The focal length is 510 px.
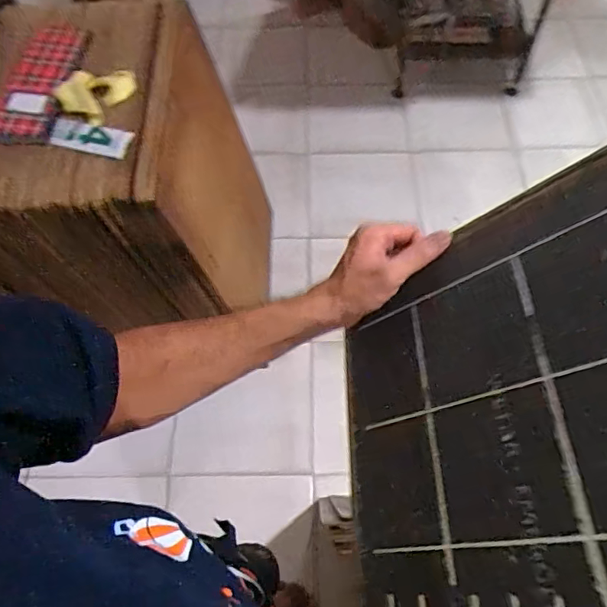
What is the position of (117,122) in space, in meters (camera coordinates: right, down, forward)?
(-0.343, -0.333, 0.933)

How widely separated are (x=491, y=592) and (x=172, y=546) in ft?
0.928

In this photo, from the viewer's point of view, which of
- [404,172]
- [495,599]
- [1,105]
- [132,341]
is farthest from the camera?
[404,172]

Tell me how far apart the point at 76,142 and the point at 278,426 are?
2.864 ft

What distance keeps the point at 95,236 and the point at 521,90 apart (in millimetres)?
1869

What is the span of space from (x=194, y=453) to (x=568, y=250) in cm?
124.0

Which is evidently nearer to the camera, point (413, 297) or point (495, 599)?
point (495, 599)

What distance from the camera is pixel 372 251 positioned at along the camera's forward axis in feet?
1.485

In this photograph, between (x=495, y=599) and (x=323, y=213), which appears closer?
(x=495, y=599)

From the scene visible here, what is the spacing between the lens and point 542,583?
0.312m

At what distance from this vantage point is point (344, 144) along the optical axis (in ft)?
6.546

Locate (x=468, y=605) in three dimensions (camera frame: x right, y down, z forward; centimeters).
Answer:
(11.0, 20.3, 33.9)

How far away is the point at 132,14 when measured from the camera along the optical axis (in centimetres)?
109.9

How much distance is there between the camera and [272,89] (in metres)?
2.343

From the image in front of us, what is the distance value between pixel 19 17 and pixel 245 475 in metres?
1.183

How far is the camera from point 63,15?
39.94 inches

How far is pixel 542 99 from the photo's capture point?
76.34 inches

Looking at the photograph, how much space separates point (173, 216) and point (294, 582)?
3.101 feet

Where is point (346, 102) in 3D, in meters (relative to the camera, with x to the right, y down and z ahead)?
(0.206, -0.961, 2.418)

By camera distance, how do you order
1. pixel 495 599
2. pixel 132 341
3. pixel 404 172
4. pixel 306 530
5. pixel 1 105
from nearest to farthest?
1. pixel 495 599
2. pixel 132 341
3. pixel 1 105
4. pixel 306 530
5. pixel 404 172

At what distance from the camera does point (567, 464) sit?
1.060 ft

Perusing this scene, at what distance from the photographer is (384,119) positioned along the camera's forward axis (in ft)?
6.695

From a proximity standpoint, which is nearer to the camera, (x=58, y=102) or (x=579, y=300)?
(x=579, y=300)
